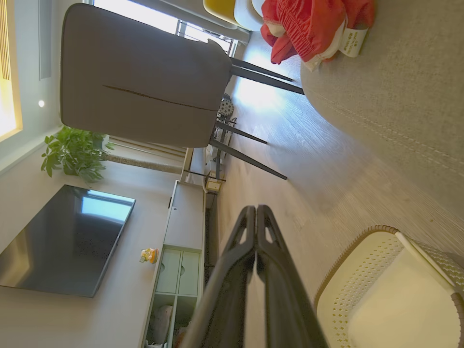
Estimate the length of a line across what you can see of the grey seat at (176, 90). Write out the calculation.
Real size: about 38.6 cm
Opposite edges: (164, 143), (189, 40)
Size in the image = sqrt((189 - 164)^2 + (143 - 40)^2) = 106 px
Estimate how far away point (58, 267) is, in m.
1.828
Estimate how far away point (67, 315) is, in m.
1.602
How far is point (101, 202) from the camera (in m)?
2.547
